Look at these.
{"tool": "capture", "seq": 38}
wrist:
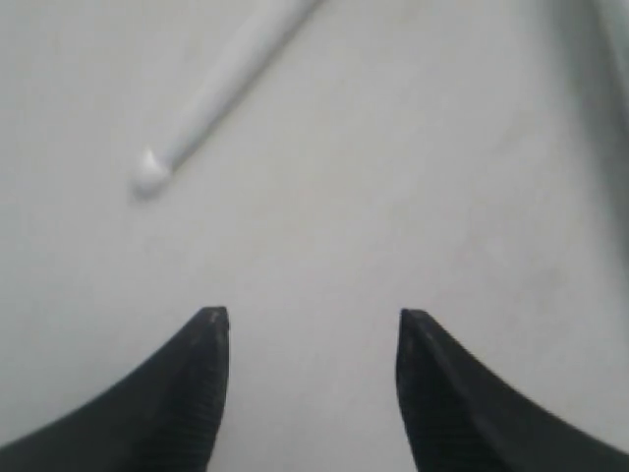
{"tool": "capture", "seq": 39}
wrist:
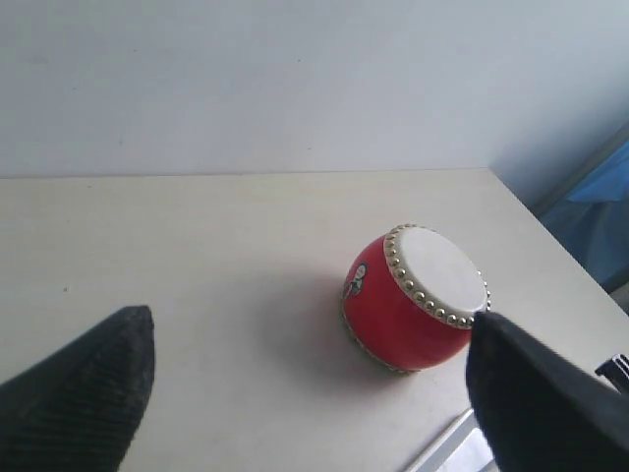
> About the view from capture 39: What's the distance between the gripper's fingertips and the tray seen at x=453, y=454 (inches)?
16.1 inches
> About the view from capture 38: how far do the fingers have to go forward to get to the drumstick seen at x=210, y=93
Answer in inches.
4.1 inches
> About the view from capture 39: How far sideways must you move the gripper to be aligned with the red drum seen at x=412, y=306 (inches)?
right 3.4 inches
